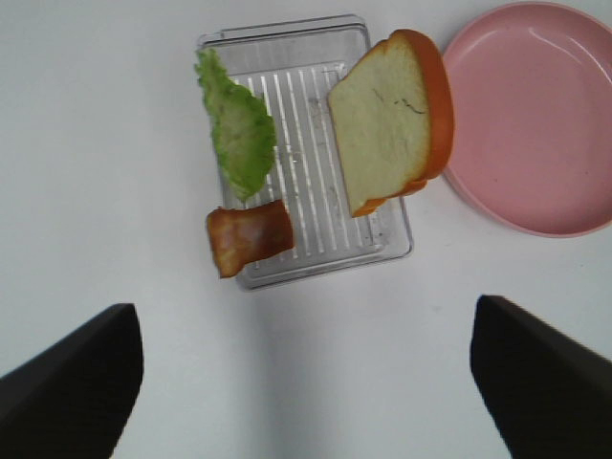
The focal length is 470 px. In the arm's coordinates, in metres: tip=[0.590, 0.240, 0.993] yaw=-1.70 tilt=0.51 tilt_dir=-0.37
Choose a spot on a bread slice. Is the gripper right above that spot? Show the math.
Bread slice: pixel (392, 104)
Where the gripper would land: (253, 290)
Gap right in the image ≈ 0.082 m
Gap up in the image ≈ 0.126 m
Image right, in the arm's axes = (cos(yaw), sin(yaw)) = (cos(-1.70), sin(-1.70)) = (-0.129, -0.992)
Image up, in the arm's axes = (-sin(yaw), cos(yaw)) = (0.992, -0.129)
Move = gap right · image right + gap up · image up = 0.082 · (-0.129, -0.992) + 0.126 · (0.992, -0.129) = (0.114, -0.098) m
Goal = tip + move = (0.590, 0.240) + (0.114, -0.098) = (0.704, 0.142) m
Distance to move = √(0.114² + (-0.098)²) = 0.150 m
Lined up (within 0.02 m)? 0.150 ≥ 0.02, so no
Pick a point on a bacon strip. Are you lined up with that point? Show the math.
Bacon strip: pixel (251, 234)
Where the gripper would land: (253, 290)
Gap right in the image ≈ -0.004 m
Gap up in the image ≈ 0.044 m
Image right, in the arm's axes = (cos(yaw), sin(yaw)) = (cos(-1.70), sin(-1.70)) = (-0.129, -0.992)
Image up, in the arm's axes = (-sin(yaw), cos(yaw)) = (0.992, -0.129)
Move = gap right · image right + gap up · image up = -0.004 · (-0.129, -0.992) + 0.044 · (0.992, -0.129) = (0.044, -0.002) m
Goal = tip + move = (0.590, 0.240) + (0.044, -0.002) = (0.634, 0.238) m
Distance to move = √(0.044² + (-0.002)²) = 0.044 m
Lined up (within 0.02 m)? 0.044 ≥ 0.02, so no
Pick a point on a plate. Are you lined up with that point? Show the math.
Plate: pixel (530, 66)
Where the gripper would land: (253, 290)
Gap right in the image ≈ 0.249 m
Gap up in the image ≈ 0.207 m
Image right, in the arm's axes = (cos(yaw), sin(yaw)) = (cos(-1.70), sin(-1.70)) = (-0.129, -0.992)
Image up, in the arm's axes = (-sin(yaw), cos(yaw)) = (0.992, -0.129)
Move = gap right · image right + gap up · image up = 0.249 · (-0.129, -0.992) + 0.207 · (0.992, -0.129) = (0.173, -0.274) m
Goal = tip + move = (0.590, 0.240) + (0.173, -0.274) = (0.763, -0.034) m
Distance to move = √(0.173² + (-0.274)²) = 0.324 m
Lined up (within 0.02 m)? 0.324 ≥ 0.02, so no
